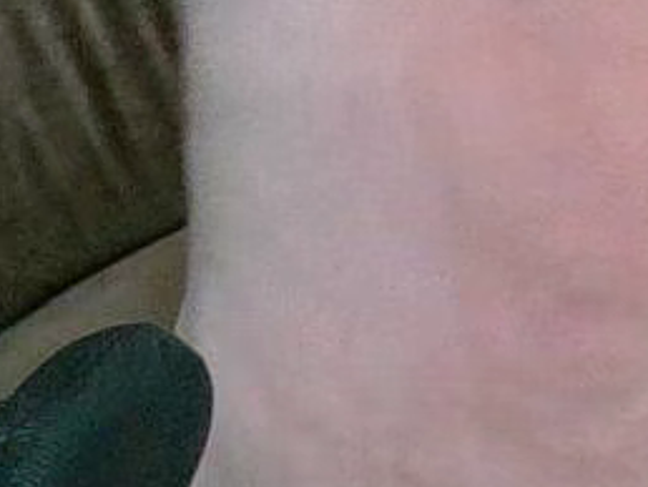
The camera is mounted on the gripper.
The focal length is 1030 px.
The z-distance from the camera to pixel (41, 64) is 0.639m.
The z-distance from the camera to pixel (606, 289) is 0.408m.
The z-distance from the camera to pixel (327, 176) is 0.422m.
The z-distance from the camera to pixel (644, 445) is 0.452m.
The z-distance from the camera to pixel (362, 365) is 0.450m.
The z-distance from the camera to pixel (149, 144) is 0.696m.
